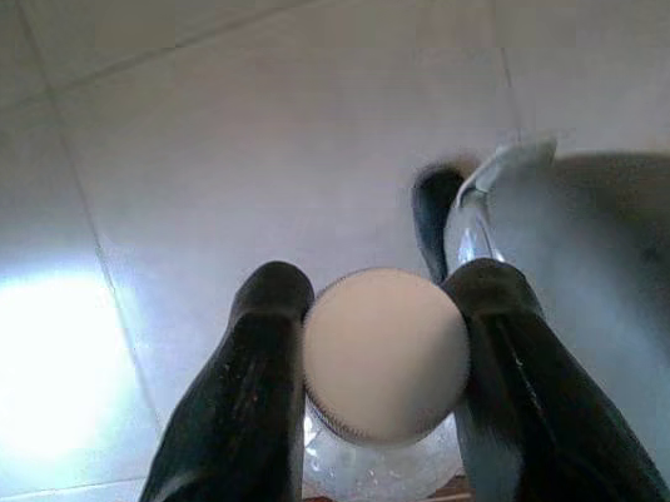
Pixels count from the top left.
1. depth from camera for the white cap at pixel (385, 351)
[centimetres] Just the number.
8
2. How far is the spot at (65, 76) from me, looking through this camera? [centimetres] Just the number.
63
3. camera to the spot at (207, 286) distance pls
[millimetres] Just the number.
659
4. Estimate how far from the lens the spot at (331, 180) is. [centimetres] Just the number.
61
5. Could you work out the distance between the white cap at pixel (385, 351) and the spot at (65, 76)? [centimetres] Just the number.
68
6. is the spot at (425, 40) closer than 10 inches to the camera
no
